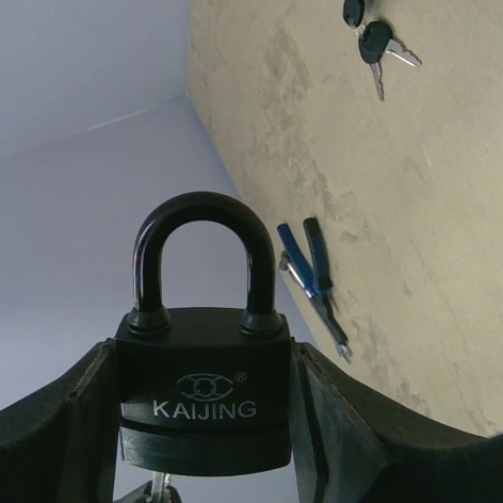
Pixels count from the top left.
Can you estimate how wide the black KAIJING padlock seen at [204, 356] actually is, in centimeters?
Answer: I'd estimate 5.2 centimeters.
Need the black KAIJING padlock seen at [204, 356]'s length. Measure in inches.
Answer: It measures roughly 3.4 inches.
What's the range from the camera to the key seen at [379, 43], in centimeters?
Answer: I'd estimate 35.0 centimeters.
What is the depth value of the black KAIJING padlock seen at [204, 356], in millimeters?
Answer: 134 millimeters or so.
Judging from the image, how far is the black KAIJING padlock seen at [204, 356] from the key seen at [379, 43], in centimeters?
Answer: Roughly 31.7 centimeters.
